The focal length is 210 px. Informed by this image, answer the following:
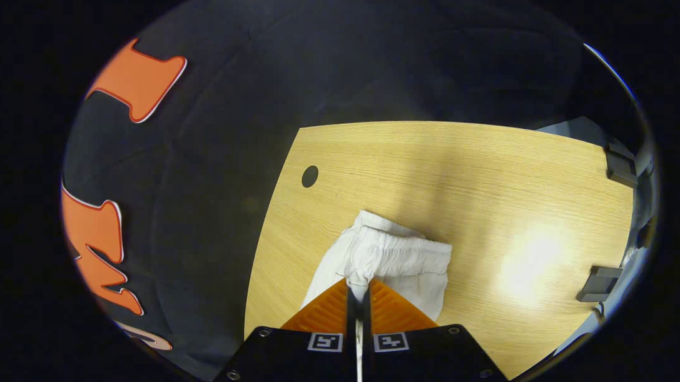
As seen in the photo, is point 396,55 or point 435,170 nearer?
point 435,170

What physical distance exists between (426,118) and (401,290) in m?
0.563

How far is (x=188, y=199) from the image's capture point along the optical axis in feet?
0.963

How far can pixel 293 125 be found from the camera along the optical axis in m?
0.452

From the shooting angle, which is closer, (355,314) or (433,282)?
(355,314)

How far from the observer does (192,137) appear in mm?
266

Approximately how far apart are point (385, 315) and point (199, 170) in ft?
1.223

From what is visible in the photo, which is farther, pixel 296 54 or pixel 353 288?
pixel 296 54

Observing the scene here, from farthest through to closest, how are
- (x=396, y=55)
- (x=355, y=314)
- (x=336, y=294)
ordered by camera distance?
1. (x=396, y=55)
2. (x=336, y=294)
3. (x=355, y=314)

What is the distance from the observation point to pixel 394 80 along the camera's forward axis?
0.448 m

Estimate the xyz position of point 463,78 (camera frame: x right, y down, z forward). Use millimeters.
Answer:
(379, -411, 444)

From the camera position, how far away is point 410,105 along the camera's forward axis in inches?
20.03

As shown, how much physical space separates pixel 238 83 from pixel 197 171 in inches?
7.85

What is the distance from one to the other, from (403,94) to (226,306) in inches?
33.05

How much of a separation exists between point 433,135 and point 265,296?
570mm

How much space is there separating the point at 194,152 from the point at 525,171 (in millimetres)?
501

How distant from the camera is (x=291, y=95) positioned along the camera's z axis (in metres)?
0.398

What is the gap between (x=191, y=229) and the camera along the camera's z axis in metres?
0.308

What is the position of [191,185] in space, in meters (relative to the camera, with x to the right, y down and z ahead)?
(-0.274, -0.013, 0.292)

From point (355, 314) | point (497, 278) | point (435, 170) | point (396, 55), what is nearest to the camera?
point (355, 314)

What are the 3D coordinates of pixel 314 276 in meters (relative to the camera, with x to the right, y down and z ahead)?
(-0.050, 0.179, 0.336)

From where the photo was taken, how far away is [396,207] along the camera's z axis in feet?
0.916

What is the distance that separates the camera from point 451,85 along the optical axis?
460 mm
